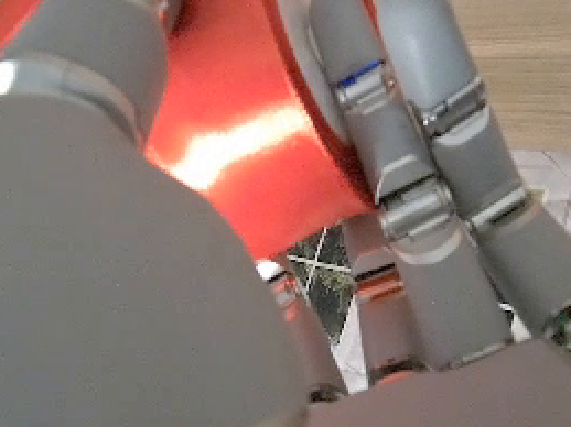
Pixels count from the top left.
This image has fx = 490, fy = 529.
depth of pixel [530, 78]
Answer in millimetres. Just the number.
448
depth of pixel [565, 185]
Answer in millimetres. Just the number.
518
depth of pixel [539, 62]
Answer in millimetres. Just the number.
426
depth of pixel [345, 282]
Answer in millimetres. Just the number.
627
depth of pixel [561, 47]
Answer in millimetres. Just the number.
400
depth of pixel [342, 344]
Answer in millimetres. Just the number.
593
